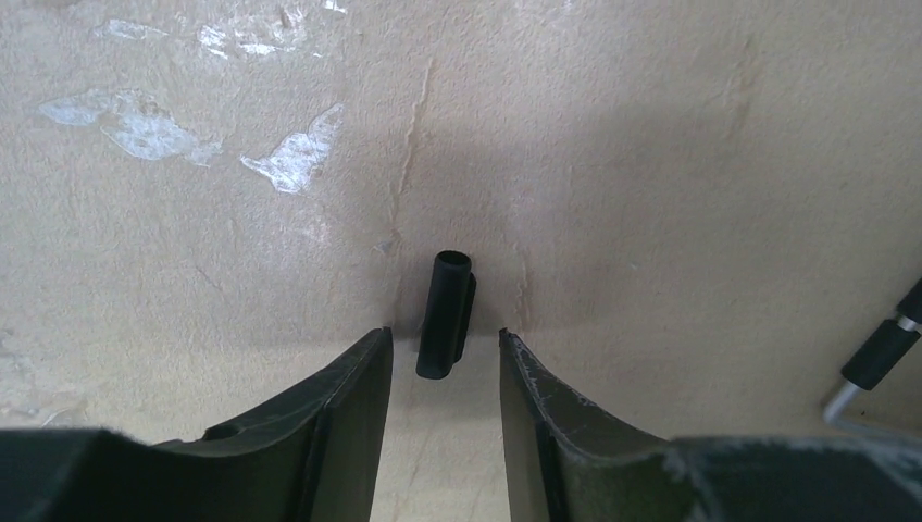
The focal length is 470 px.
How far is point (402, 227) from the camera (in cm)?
13.7
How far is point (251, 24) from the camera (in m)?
0.109
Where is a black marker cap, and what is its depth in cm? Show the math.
Pixel: (446, 313)
Opposite edges: (425, 312), (469, 320)
Size in the image = sqrt((469 - 425)**2 + (320 - 312)**2) = 45 px
Actual size ~ 1.5 cm
Depth = focal length * actual size / size in the image = 470 * 1.5 / 45 = 15.7 cm
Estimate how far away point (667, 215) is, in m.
0.141
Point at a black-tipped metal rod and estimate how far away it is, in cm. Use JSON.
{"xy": [883, 350], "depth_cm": 16.7}
